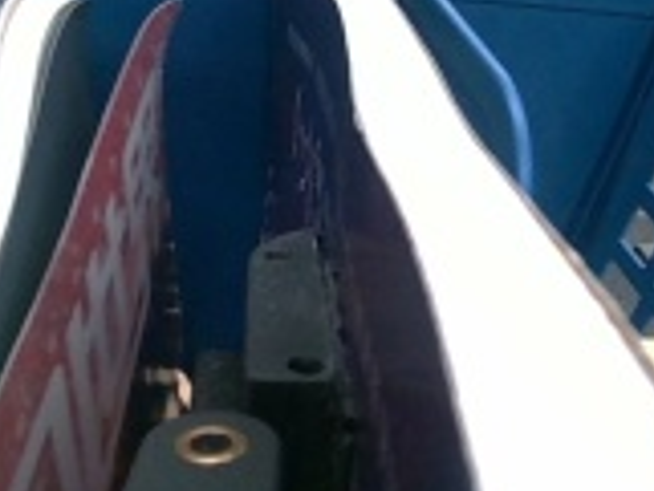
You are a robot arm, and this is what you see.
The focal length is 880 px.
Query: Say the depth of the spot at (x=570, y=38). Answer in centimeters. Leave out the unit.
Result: 22.5
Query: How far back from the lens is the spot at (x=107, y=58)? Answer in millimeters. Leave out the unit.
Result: 194
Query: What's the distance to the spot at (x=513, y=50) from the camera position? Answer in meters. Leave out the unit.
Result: 0.223
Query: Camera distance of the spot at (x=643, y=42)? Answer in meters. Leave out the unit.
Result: 0.231
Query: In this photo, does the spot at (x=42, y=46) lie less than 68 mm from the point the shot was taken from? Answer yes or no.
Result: no
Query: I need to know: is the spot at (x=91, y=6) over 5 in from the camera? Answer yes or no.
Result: yes
